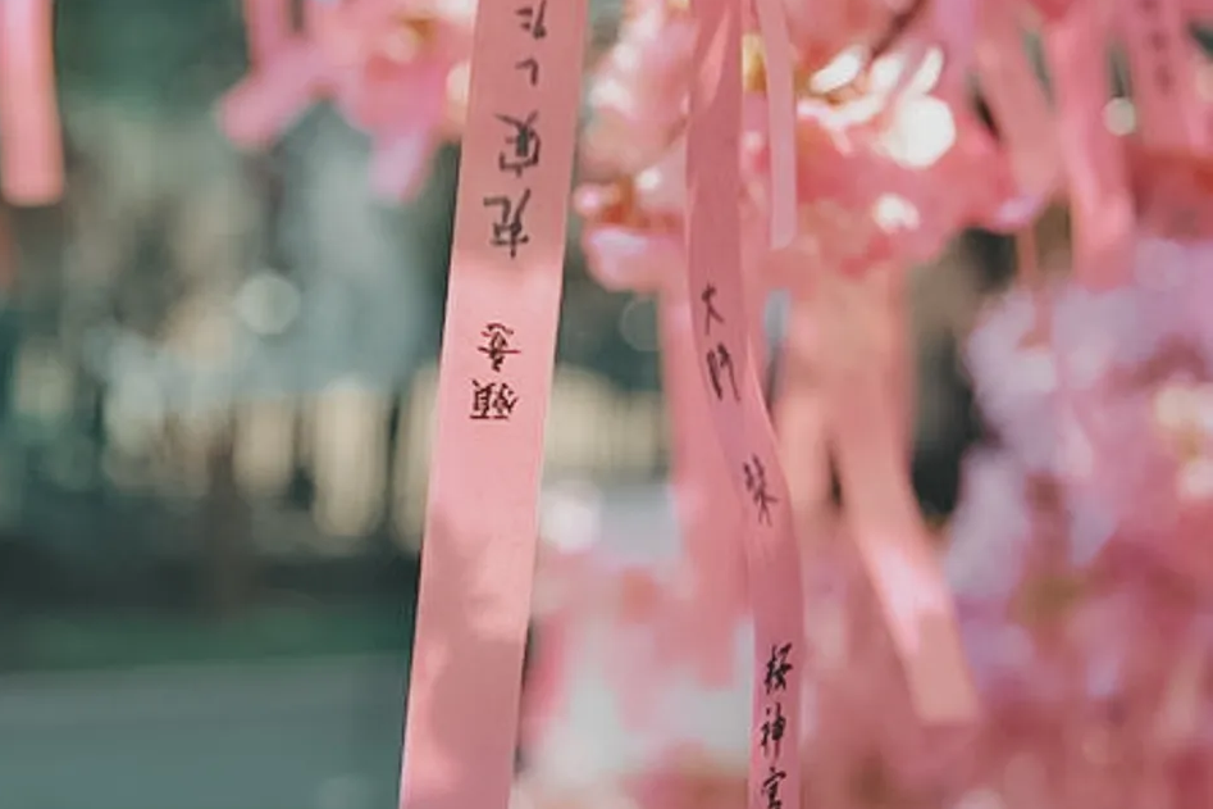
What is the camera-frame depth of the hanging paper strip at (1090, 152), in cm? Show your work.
Opposite edges: (1076, 3), (1110, 266)
Actual size across the view ≈ 5.5 cm
Size in pixels = √((1110 - 1076)² + (266 - 3)²) = 265 px
Focal length ≈ 4200 px
Distance = focal length × actual size / size in pixels = 4200 × 5.5 / 265 = 87.2 cm
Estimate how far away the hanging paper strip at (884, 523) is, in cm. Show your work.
Opposite edges: (853, 281), (928, 722)
Actual size across the view ≈ 8.8 cm
Size in pixels = √((928 - 853)² + (722 - 281)²) = 447 px
Distance = focal length × actual size / size in pixels = 4200 × 8.8 / 447 = 82.7 cm
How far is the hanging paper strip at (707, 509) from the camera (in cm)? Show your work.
Opposite edges: (682, 288), (717, 684)
Actual size across the view ≈ 8.5 cm
Size in pixels = √((717 - 682)² + (684 - 288)²) = 398 px
Distance = focal length × actual size / size in pixels = 4200 × 8.5 / 398 = 89.7 cm
